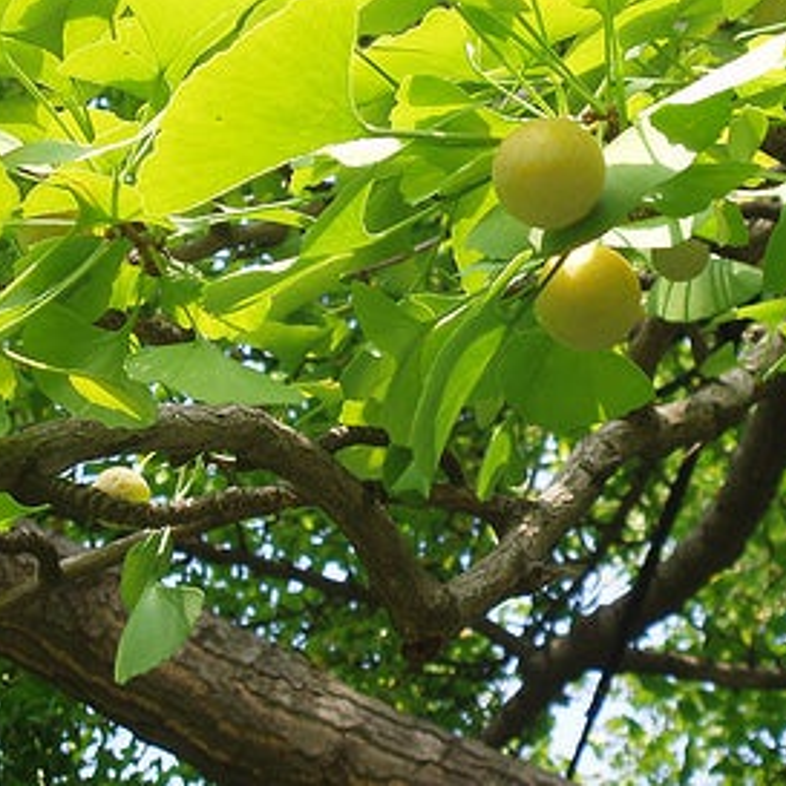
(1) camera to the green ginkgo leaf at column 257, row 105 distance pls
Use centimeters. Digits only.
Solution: 64.6
